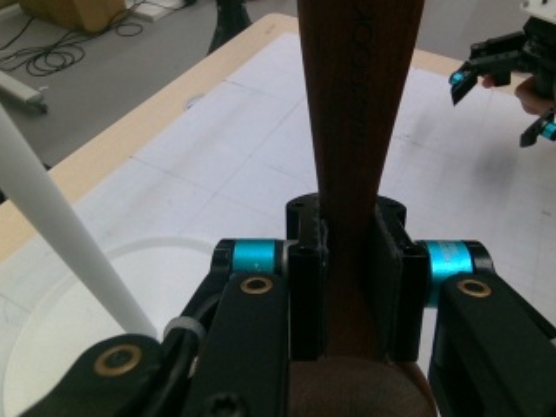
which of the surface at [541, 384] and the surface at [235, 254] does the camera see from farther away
The surface at [235, 254].

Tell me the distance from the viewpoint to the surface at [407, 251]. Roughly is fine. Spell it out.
Seven centimetres.

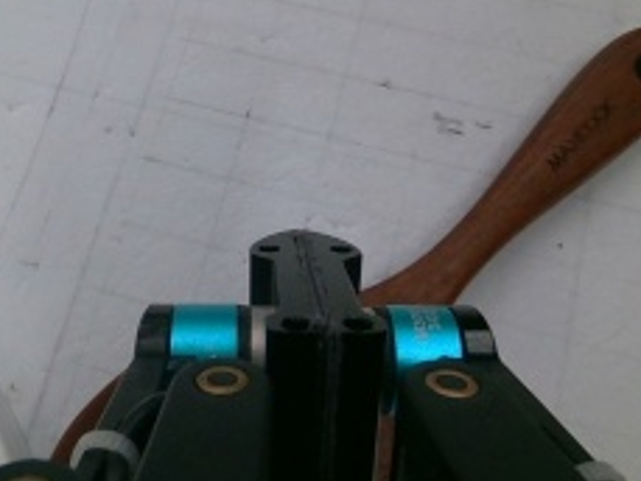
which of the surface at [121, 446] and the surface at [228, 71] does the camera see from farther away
The surface at [228, 71].

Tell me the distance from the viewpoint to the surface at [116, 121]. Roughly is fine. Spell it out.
Seventeen centimetres.

